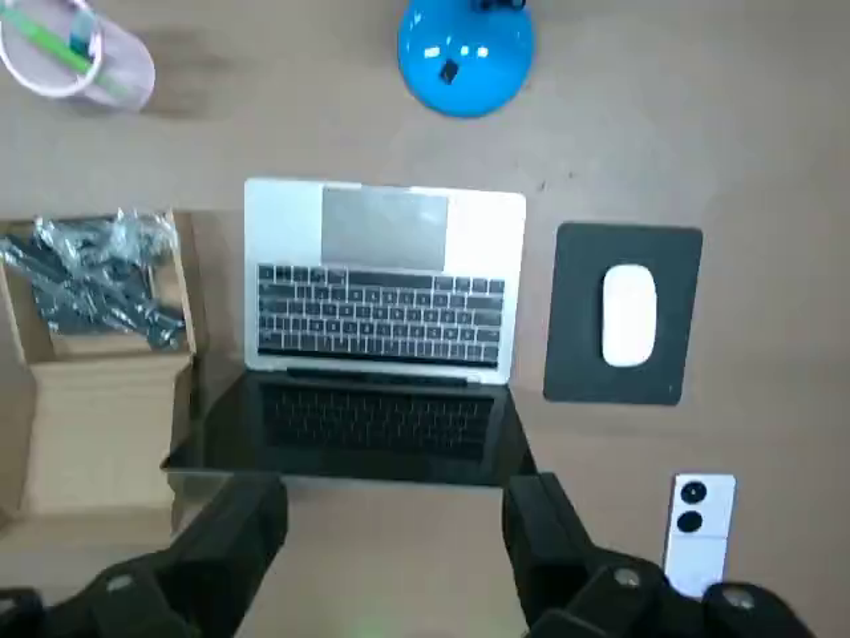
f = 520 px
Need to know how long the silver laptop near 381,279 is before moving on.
That's around 306 mm.
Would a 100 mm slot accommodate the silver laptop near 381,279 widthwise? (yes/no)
No
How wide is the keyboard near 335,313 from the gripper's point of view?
97 mm, roughly.
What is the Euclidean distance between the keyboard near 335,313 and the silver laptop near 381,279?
Approximately 65 mm.
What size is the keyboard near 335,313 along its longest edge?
I'd say 274 mm.
